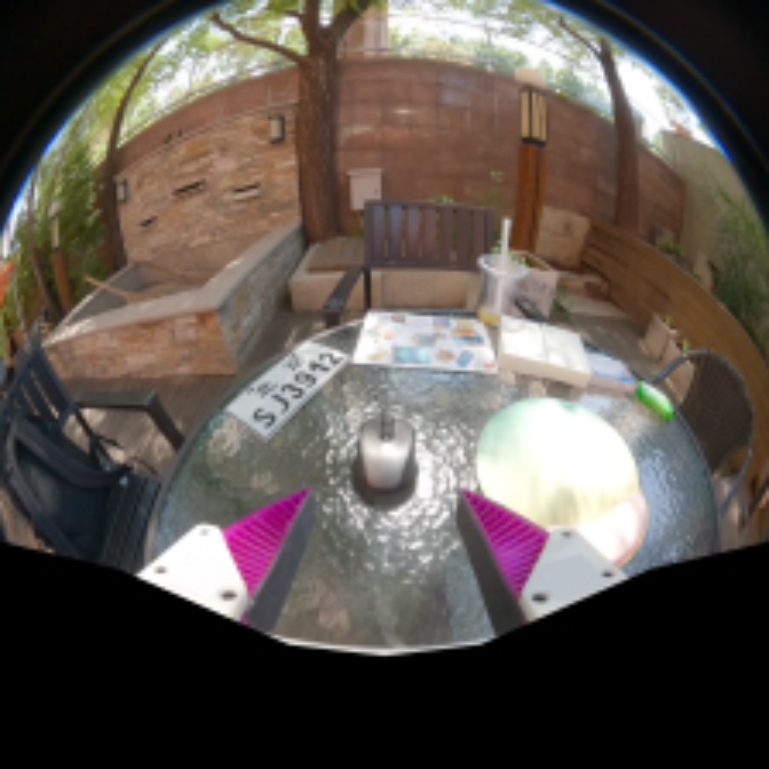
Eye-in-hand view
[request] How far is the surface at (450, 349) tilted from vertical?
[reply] about 88 degrees
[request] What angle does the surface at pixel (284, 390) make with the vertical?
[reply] about 89 degrees
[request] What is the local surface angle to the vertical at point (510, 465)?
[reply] about 89 degrees
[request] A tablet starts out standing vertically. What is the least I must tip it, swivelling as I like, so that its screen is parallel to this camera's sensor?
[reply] about 41 degrees
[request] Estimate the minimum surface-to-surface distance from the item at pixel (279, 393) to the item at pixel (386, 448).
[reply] about 3.9 inches
